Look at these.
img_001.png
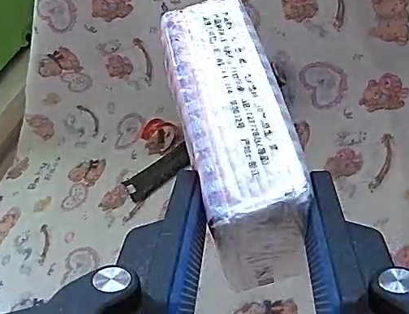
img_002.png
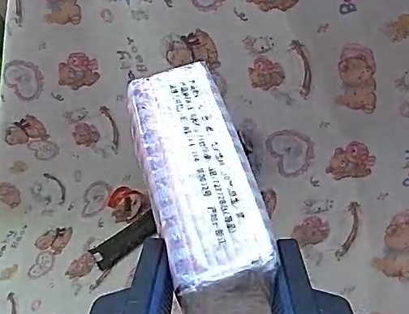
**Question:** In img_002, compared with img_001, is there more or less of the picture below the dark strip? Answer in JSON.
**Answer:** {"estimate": "less"}

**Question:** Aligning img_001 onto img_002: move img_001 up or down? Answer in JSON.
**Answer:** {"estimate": "down"}

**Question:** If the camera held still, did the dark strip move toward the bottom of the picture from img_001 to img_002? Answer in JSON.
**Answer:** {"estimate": "yes"}

